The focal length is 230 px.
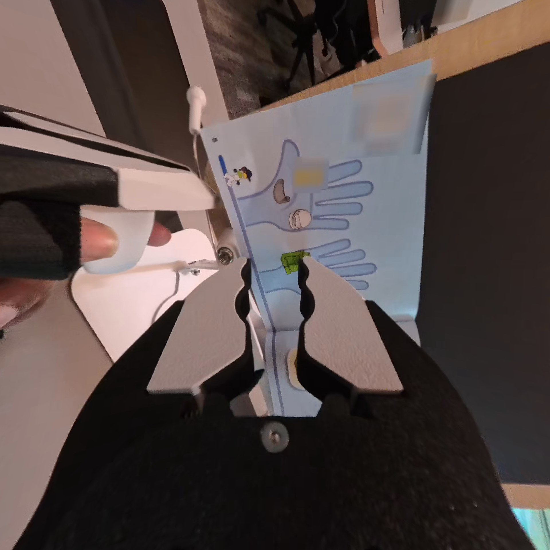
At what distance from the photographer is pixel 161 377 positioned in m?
0.065

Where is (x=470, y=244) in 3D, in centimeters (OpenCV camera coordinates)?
(11.0, -1.7, 13.0)

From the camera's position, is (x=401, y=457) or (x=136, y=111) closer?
(x=401, y=457)

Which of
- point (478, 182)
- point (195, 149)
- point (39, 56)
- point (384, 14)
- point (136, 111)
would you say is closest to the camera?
point (478, 182)

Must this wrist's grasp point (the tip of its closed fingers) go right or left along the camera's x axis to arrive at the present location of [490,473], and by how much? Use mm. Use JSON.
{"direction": "right", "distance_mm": 44}

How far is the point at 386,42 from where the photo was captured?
113.0cm

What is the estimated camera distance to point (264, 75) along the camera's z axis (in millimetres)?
1579

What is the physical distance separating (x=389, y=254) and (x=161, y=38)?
0.394 meters

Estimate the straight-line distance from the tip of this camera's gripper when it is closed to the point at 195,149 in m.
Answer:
0.094

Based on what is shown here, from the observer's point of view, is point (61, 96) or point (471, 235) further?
point (61, 96)

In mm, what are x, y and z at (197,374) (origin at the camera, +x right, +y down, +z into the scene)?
(-22, 28, 66)

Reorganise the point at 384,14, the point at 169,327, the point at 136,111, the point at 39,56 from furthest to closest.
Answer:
1. the point at 384,14
2. the point at 136,111
3. the point at 39,56
4. the point at 169,327

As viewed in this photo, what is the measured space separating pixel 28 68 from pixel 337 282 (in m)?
0.320

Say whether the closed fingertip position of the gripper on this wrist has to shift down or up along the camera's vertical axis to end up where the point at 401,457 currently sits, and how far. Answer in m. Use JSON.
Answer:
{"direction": "down", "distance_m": 0.045}

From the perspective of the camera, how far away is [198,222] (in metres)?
0.329

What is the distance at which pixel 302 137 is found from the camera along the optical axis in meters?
0.118

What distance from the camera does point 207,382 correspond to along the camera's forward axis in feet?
0.211

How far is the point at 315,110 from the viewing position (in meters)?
0.116

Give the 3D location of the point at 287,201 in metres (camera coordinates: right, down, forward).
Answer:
(0.006, -0.038, 0.118)

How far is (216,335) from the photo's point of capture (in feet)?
0.257

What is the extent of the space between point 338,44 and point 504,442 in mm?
1756

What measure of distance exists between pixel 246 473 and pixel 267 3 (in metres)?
2.521

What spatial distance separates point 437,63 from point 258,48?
2018 mm

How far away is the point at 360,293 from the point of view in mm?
147

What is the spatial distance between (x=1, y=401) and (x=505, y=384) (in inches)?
14.77

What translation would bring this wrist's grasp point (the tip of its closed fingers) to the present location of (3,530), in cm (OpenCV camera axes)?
(-21.5, 21.0, 3.8)

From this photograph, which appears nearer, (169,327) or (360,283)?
(169,327)
